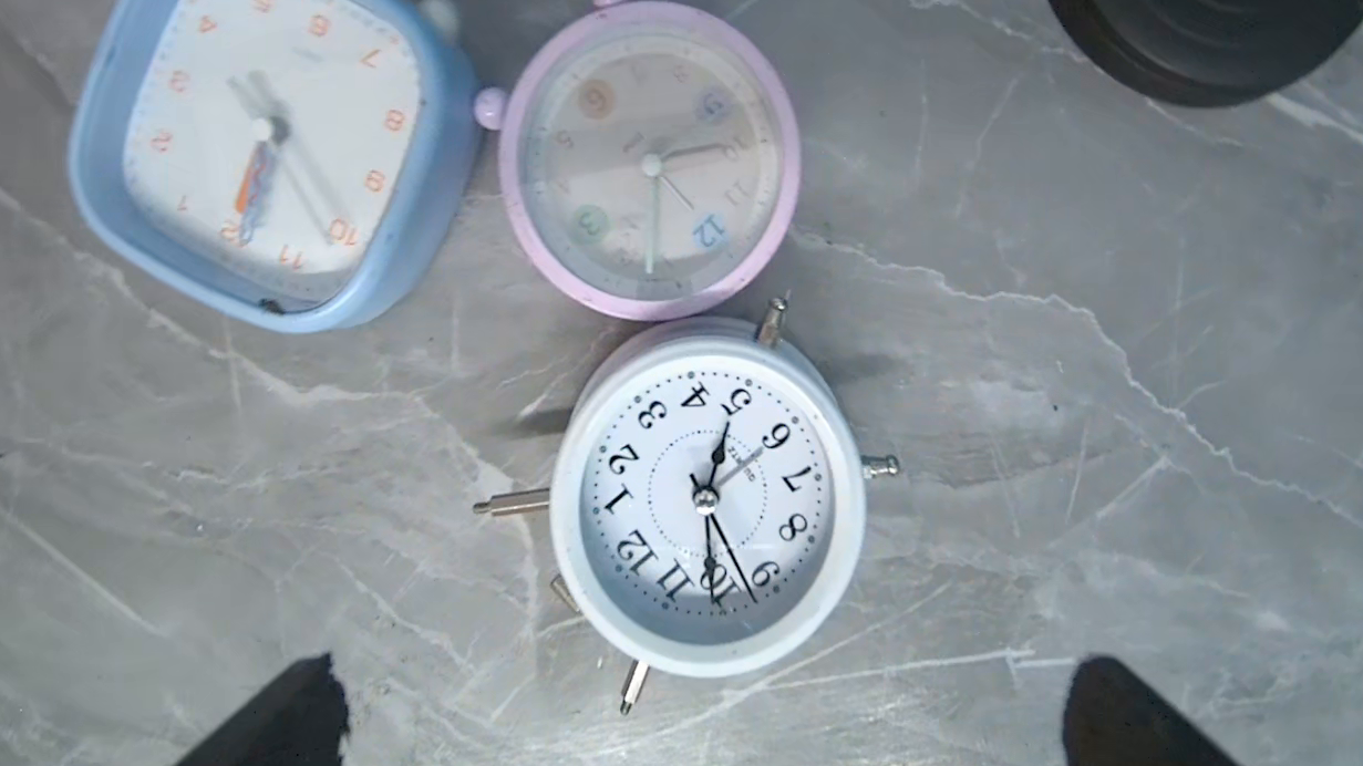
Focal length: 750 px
Suppose the blue square clock near (272,137) stays put and the white alarm clock near (708,488) is blown away from it. Would the white alarm clock near (708,488) drift to the right in the photo?
yes

If you cut the photo in half but wanted to keep the blue square clock near (272,137), which half would you keep, right or left?
left

